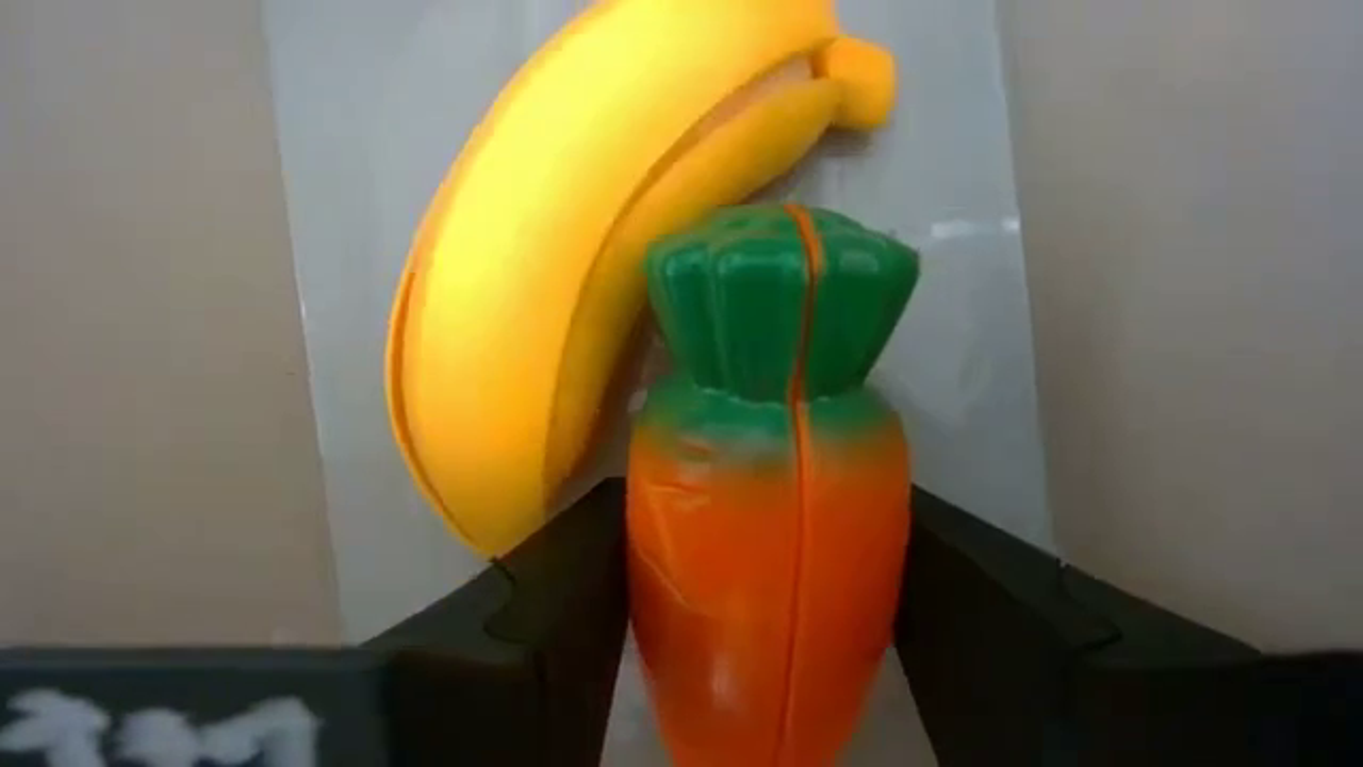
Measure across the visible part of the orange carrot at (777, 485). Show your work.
True size ~ 3.3 cm
Endpoints: (628, 481), (910, 489)
Size in the image = sqrt((910 - 628)**2 + (489 - 481)**2) = 282 px
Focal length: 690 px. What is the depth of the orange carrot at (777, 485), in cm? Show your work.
Depth = focal length * true size / size in the image = 690 * 3.3 / 282 = 8.1 cm
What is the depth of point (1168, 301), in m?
0.108
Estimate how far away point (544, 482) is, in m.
0.093
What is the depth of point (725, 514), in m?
0.076
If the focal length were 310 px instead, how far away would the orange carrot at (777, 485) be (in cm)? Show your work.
Depth = focal length * true size / size in the image = 310 * 3.3 / 282 = 3.6 cm
